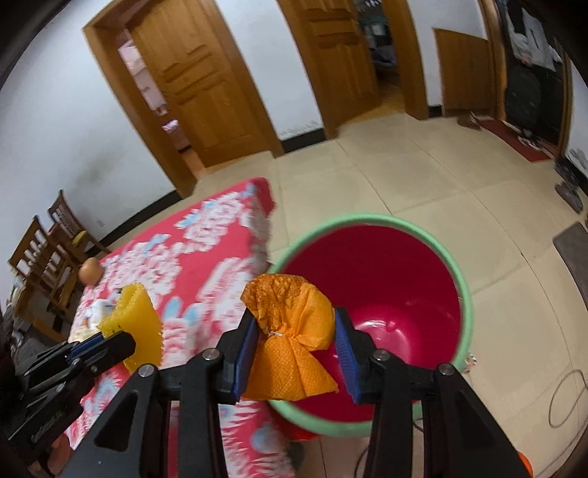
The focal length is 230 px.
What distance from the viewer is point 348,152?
1421mm

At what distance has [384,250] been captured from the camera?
283 millimetres

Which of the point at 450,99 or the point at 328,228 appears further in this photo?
the point at 450,99

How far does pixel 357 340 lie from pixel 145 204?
7.491ft

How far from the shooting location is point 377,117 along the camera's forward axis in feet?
5.555

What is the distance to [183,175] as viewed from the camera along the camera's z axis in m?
1.757

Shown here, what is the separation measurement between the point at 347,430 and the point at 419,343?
0.874 feet

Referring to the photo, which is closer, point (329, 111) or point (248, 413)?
point (248, 413)

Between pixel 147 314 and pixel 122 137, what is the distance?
1957 mm

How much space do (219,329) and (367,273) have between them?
22.9 centimetres

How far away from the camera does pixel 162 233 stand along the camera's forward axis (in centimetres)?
39.8

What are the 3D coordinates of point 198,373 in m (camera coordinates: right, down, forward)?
(-0.033, 0.041, 0.065)

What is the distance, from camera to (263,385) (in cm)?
9.1

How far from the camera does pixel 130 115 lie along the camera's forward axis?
1.126 metres

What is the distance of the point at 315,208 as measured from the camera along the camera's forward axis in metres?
1.154

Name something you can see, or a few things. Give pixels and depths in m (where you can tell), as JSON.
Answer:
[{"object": "apple", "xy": [91, 271]}, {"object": "orange cloth pouch", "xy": [294, 312], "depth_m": 0.109}, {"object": "bucket", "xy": [459, 287], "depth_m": 0.178}, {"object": "wrap", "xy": [142, 316], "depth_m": 0.140}]

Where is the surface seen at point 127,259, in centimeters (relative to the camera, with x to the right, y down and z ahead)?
(-37.1, 0.7, 39.9)

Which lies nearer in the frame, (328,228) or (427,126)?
(328,228)
